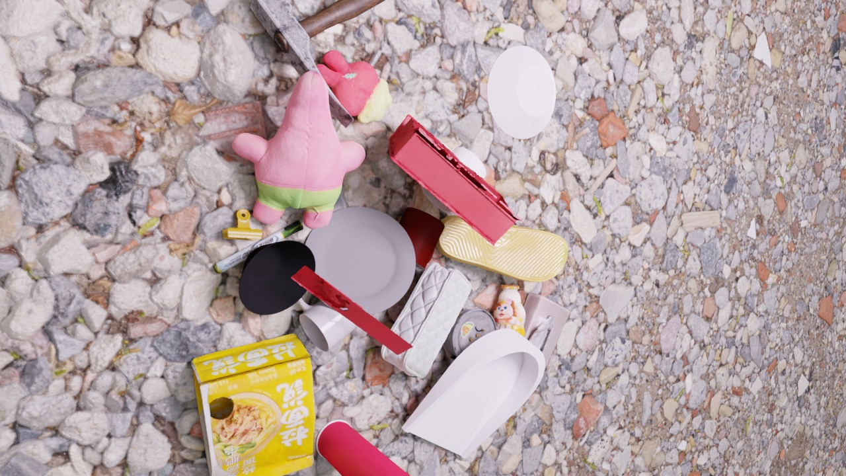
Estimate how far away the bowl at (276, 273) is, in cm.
89.9
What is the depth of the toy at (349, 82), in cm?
94.8
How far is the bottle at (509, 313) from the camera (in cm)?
116.9
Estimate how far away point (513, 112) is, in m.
0.90
